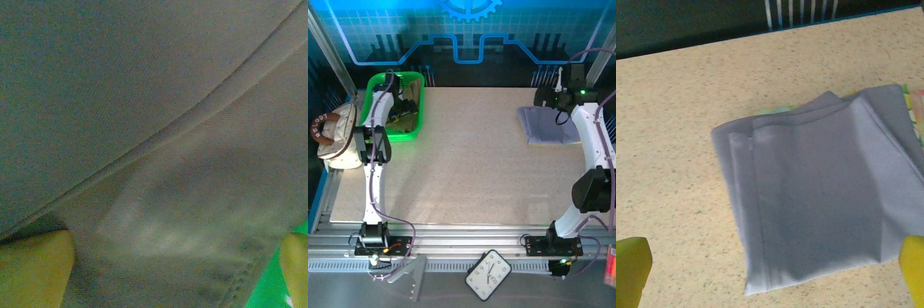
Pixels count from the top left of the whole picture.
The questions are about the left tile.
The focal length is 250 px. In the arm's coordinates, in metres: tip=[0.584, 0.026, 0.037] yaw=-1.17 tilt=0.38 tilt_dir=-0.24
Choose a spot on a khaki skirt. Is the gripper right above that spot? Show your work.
Khaki skirt: at (159, 128)
Spot straight below the gripper: (175, 245)
Offset right in the image: about -0.006 m
Offset up in the image: about 0.044 m
Image right, in the arm's axes = (cos(yaw), sin(yaw)) = (cos(-1.17), sin(-1.17)) = (0.390, -0.921)
Image up, in the arm's axes = (-sin(yaw), cos(yaw)) = (0.921, 0.390)
Move = offset right * image right + offset up * image up = -0.006 * (0.390, -0.921) + 0.044 * (0.921, 0.390) = (0.038, 0.023) m
Target = tip + move = (0.584, 0.026) + (0.038, 0.023) = (0.622, 0.049) m
Distance to move = sqrt(0.038^2 + 0.023^2) = 0.044 m
Lined up (within 0.02 m)? 0.044 >= 0.02, so no
